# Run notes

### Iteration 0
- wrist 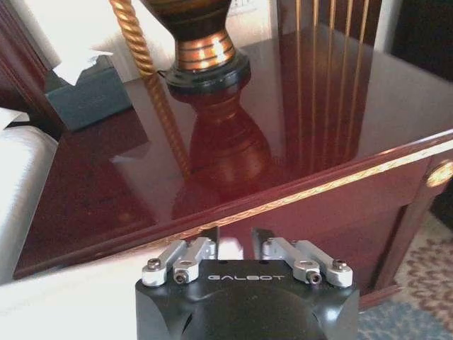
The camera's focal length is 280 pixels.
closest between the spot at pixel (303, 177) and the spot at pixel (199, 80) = The spot at pixel (303, 177).

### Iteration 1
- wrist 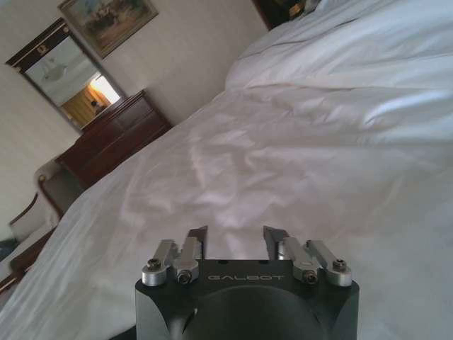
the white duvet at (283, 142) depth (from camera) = 51.4 centimetres.
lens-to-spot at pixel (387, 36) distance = 43.4 centimetres.

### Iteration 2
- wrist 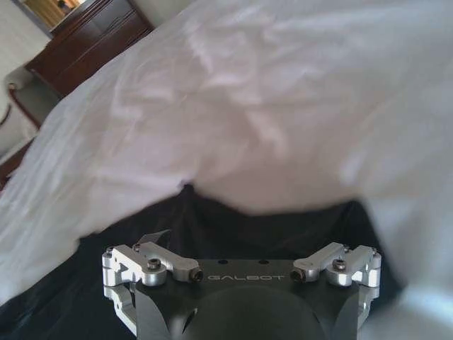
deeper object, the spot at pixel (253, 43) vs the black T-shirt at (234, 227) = The spot at pixel (253, 43).
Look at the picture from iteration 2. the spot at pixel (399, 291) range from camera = 16.4 centimetres.
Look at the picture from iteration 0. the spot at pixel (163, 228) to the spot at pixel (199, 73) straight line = 29.9 centimetres.
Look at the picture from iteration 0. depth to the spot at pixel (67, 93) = 49.5 centimetres.
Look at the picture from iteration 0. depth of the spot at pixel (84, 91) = 50.3 centimetres.
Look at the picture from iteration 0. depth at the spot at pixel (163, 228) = 33.4 centimetres.
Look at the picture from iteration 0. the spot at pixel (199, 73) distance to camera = 50.0 centimetres.
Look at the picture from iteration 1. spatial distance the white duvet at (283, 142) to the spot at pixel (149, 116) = 243.7 centimetres.
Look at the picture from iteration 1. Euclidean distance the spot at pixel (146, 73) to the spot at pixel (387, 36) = 292.7 centimetres.
